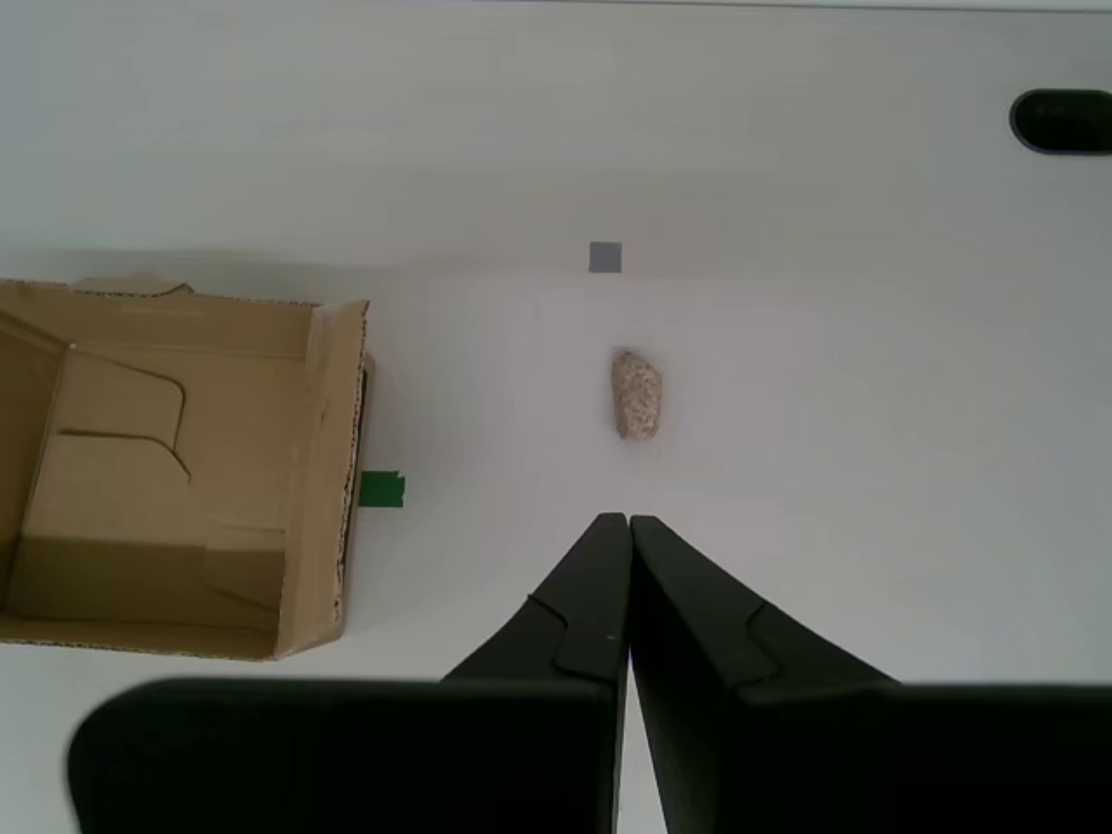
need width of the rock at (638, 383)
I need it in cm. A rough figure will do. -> About 3 cm
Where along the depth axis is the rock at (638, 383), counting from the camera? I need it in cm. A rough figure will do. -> About 47 cm
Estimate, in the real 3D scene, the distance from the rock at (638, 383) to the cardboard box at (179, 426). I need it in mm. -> About 327 mm
